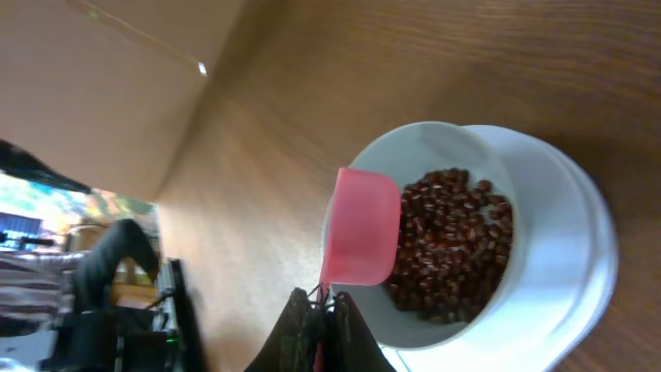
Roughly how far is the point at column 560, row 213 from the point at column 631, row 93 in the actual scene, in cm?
The segment joining the point at column 560, row 213 and the point at column 631, row 93 has a length of 9.3 centimetres.
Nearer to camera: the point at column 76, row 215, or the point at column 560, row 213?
Between the point at column 76, row 215 and the point at column 560, row 213, the one closer to the camera is the point at column 560, row 213.
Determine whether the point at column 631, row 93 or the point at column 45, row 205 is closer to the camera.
Looking at the point at column 631, row 93 and the point at column 45, row 205, the camera sits closer to the point at column 631, row 93.
